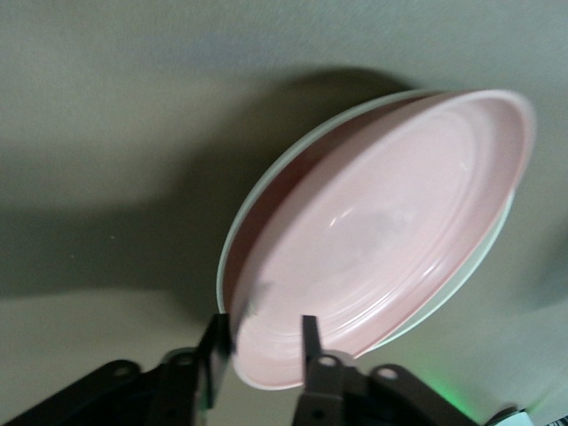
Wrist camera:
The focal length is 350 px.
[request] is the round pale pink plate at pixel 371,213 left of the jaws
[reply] No.
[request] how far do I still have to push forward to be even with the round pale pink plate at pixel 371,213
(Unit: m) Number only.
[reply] 0.028
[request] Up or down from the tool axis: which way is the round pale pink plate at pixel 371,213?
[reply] up
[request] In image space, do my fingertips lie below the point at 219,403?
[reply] No.
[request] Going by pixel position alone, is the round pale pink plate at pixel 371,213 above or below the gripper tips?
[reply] Above.
